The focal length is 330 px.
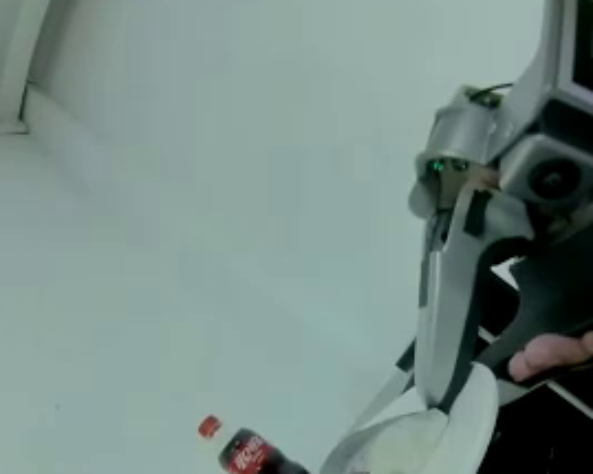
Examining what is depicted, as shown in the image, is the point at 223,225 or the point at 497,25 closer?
the point at 497,25

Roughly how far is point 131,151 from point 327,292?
73.0cm

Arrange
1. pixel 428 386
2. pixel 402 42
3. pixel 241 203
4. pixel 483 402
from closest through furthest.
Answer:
1. pixel 483 402
2. pixel 428 386
3. pixel 402 42
4. pixel 241 203

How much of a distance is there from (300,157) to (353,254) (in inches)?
9.45

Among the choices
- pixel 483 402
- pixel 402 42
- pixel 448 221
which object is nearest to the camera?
pixel 483 402

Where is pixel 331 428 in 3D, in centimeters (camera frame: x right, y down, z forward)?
(5.2, 37.8, 59.5)

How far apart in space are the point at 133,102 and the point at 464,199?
1.115 metres

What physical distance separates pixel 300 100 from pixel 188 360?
0.581 m

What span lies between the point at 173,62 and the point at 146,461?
93.4 centimetres

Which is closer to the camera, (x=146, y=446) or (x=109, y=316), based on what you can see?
(x=146, y=446)

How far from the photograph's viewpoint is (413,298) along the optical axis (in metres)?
0.652

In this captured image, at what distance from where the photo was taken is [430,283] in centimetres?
13.3

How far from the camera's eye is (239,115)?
82.8 centimetres

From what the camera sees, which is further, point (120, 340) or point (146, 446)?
point (120, 340)

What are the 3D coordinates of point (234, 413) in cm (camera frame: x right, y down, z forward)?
(-12.9, 31.3, 57.7)

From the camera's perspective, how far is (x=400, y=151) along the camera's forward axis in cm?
64.6

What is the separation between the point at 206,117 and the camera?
87.9 centimetres

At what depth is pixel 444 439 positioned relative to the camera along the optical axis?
0.349 ft

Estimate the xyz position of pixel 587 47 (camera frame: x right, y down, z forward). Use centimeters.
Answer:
(8.1, -6.6, 7.4)

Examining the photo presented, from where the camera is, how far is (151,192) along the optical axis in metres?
0.993

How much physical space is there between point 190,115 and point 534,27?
80.0 centimetres

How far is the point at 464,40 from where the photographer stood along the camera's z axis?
0.574 metres

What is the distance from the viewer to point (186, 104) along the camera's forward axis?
911mm
